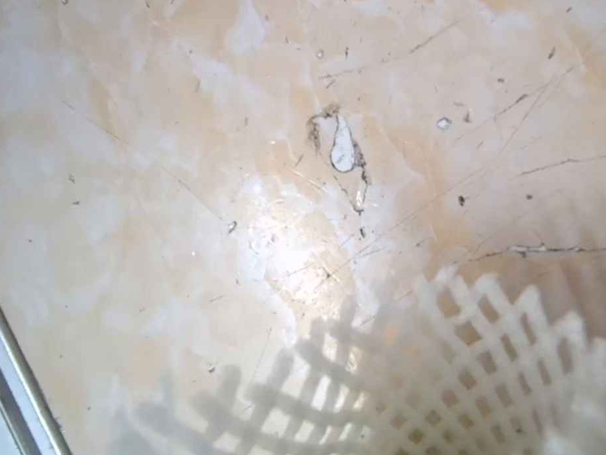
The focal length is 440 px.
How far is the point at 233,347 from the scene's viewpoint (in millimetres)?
163

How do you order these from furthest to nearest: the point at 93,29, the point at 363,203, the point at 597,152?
the point at 93,29
the point at 363,203
the point at 597,152

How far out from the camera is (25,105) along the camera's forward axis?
0.202 metres

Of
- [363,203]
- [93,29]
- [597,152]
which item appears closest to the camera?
[597,152]

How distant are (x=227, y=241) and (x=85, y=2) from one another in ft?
0.328

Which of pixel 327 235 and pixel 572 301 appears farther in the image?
pixel 327 235

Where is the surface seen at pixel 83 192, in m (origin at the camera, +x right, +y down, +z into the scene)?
(-0.081, -0.011, 0.191)

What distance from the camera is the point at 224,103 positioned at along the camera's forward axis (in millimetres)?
165

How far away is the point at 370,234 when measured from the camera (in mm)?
143

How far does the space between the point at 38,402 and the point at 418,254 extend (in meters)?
0.169

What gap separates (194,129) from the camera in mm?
170

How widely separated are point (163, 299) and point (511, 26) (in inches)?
5.76

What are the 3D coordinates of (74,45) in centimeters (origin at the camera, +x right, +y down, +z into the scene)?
(-8.2, -6.2, 19.2)

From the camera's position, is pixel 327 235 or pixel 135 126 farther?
pixel 135 126

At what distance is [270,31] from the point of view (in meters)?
0.158

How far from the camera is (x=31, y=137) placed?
20.1 centimetres

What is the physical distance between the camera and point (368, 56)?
14.4 centimetres

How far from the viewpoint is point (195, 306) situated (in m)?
0.170

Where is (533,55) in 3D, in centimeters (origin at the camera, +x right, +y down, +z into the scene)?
(6.7, -4.6, 12.3)

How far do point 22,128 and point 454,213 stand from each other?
17.3 centimetres

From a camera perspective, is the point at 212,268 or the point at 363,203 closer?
the point at 363,203

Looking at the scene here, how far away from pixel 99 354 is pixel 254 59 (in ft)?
0.398

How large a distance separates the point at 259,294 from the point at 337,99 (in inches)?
2.64
